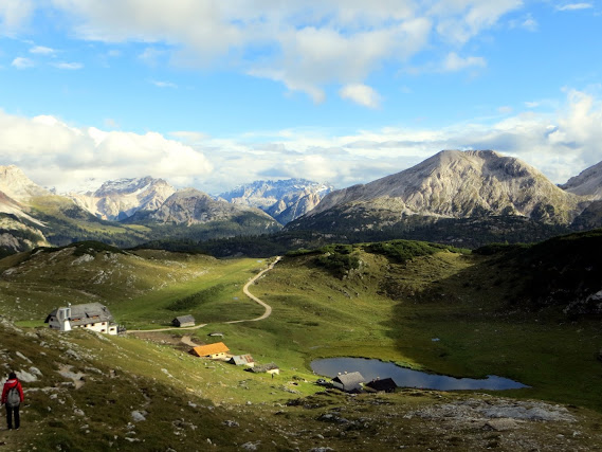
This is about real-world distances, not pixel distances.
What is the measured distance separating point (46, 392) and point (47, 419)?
5061mm

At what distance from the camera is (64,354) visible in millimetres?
42074

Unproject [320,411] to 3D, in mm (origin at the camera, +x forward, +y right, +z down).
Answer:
(52229, 2369, 23530)

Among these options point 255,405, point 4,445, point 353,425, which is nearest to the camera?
point 4,445

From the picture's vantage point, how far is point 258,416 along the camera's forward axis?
1741 inches

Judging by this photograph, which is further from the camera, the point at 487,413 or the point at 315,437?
the point at 487,413

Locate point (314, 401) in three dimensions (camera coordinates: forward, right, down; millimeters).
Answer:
(59562, 1937, 25465)

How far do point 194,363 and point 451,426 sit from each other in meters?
46.7

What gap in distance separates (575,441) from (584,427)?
30.8ft

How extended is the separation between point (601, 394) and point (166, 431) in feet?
282

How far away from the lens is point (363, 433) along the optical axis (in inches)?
1611

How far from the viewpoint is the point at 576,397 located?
263 ft

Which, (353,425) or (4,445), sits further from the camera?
(353,425)

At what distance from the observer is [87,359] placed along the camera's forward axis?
43.9m

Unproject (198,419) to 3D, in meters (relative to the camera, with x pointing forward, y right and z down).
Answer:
(35.31, -8.93, 16.80)

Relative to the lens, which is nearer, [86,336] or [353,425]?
[353,425]

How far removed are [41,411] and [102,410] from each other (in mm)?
4401

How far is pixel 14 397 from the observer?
2471 centimetres

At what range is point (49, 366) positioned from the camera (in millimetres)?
36265

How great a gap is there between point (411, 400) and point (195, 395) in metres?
35.0

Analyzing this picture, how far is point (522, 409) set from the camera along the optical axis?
172 ft

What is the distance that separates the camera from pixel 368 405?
5677 cm

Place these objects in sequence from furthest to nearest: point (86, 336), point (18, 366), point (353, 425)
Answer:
point (86, 336)
point (353, 425)
point (18, 366)
